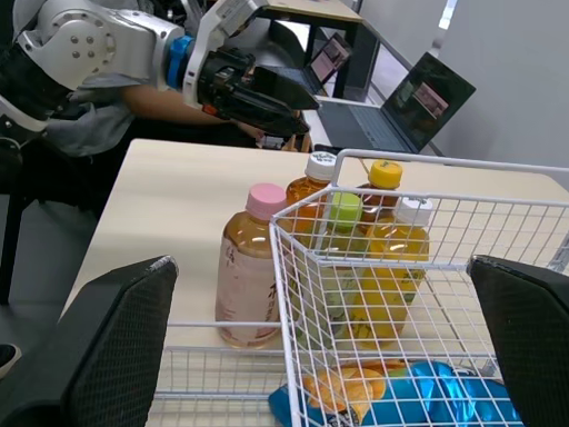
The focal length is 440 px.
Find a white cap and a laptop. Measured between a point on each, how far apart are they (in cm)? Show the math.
White cap: at (321, 162), depth ~ 37.9 cm
Laptop: at (432, 92), depth ~ 108.6 cm
Offset across the image ~ 43.2 cm
Depth offset = 108.6 - 37.9 = 70.7 cm
Straight-line distance = sqrt(offset across the image**2 + depth offset**2) = sqrt(43.2**2 + 70.7**2) = 82.9 cm
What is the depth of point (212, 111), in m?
0.391
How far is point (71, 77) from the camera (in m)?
0.351
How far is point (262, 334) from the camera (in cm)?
37.3
